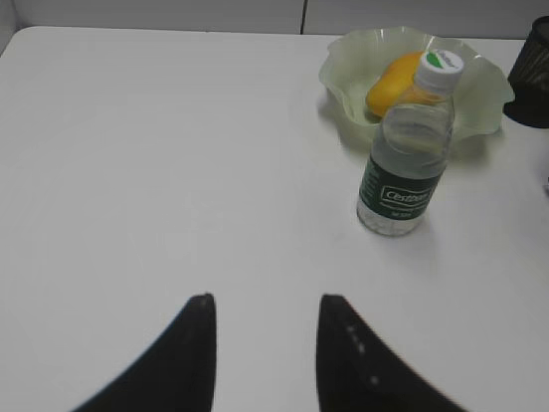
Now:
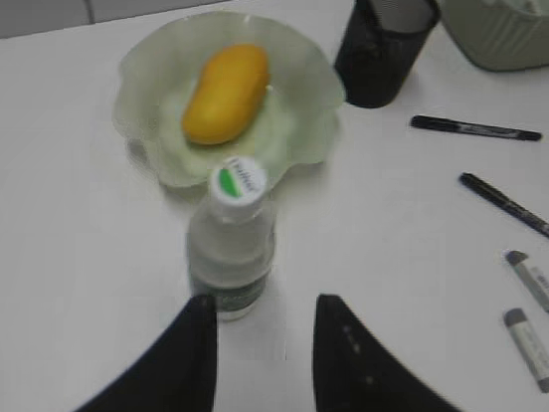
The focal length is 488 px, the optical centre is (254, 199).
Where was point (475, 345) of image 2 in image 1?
out of view
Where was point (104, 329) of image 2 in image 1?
[281, 216]
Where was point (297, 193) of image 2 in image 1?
[457, 169]
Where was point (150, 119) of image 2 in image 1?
[341, 91]
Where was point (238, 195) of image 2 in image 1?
[446, 68]
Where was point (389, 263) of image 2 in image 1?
[540, 235]
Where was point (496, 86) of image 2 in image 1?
out of view
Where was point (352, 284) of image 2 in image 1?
[502, 241]
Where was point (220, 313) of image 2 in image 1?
[383, 220]
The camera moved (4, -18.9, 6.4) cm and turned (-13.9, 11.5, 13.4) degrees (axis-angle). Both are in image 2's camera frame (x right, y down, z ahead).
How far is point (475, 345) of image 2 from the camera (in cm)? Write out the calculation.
In image 1: out of view, so can't triangulate
Depth by eye ≈ 39.8 cm
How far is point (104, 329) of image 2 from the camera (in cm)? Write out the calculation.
In image 1: (281, 216)
Lens distortion: small
Without the rotation = (281, 216) rotated by (13.9, -11.5, -13.4) degrees = (172, 101)
Disparity in y = 101 − 329 = -228 px
Pixels from centre = 101 − 199 = -98 px
Depth = (focal length × move down − pixels from centre × move ahead) / disparity = (488 × (-18.9) − (-98) × 6.4) / (-228) = (-9223.2 − (-627.2)) / (-228) = -8596 / (-228) = 37.7 cm
